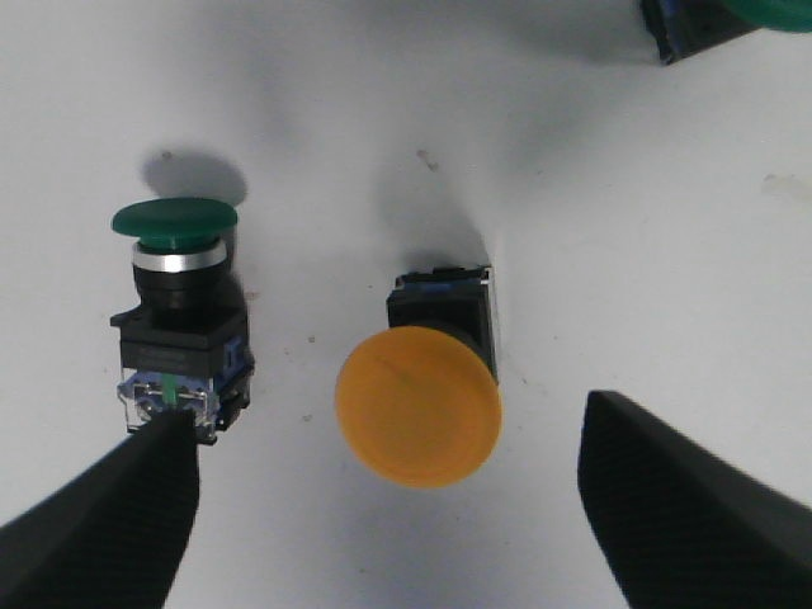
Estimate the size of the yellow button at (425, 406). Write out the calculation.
Physical size: about 3.7 cm
Opposite edges: (336, 406), (500, 406)
Size in pixels = 500 - 336 = 164 px
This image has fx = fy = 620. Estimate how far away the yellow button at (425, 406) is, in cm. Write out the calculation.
Depth = focal length * physical size / size in pixels = 620 * 3.7 / 164 = 14.0 cm
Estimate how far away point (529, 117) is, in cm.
19.7
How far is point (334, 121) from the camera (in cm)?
21.1
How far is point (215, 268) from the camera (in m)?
0.204
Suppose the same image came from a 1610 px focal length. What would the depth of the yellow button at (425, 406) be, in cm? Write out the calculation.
Depth = focal length * physical size / size in pixels = 1610 * 3.7 / 164 = 36.3 cm
